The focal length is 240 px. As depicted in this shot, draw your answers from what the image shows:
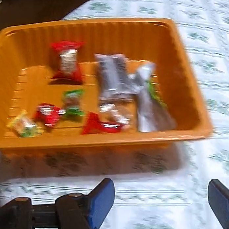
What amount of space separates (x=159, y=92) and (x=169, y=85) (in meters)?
0.028

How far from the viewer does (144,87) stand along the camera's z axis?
1.044 ft

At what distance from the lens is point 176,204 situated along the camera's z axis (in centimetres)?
24.7

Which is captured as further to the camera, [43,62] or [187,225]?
[43,62]

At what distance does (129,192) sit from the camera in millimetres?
258

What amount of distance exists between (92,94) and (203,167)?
0.178 meters

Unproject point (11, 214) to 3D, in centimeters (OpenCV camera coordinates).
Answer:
(-4.2, 3.8, 8.4)

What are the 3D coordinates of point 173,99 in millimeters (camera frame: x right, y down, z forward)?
(75, -19, 304)

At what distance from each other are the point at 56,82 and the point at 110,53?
94 millimetres

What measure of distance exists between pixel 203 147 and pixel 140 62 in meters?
0.171

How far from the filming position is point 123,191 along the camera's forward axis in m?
0.259

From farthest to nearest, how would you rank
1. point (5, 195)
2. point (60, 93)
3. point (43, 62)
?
1. point (43, 62)
2. point (60, 93)
3. point (5, 195)

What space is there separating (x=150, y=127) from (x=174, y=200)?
0.310 ft

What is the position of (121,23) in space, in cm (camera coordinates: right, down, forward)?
(0.6, -13.4, 34.5)

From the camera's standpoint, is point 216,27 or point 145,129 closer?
point 145,129

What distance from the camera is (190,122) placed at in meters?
0.259

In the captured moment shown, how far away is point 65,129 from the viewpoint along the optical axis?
1.011ft

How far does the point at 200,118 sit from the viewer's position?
240 millimetres

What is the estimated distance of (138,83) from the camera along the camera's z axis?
1.095ft

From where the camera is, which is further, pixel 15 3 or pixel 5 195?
pixel 15 3

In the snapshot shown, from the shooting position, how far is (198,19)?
1.558ft

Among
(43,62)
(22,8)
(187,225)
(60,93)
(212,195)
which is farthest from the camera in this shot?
(22,8)

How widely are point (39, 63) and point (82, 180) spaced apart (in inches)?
8.16
